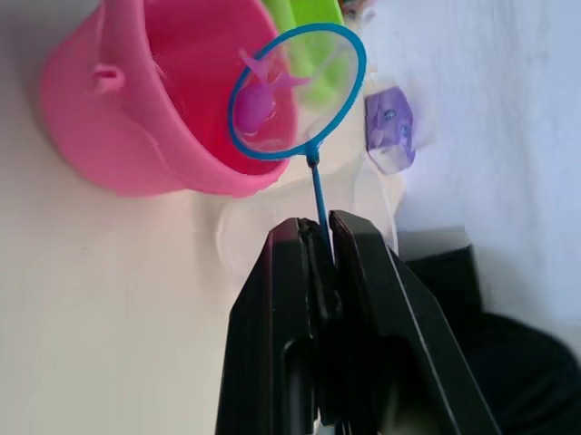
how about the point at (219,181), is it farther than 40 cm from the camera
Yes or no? No.
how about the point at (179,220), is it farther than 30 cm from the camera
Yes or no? No.
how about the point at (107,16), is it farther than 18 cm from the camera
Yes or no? No.
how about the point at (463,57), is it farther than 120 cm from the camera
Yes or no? No.
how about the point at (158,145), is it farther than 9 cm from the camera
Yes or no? Yes.
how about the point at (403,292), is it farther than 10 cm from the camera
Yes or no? No.
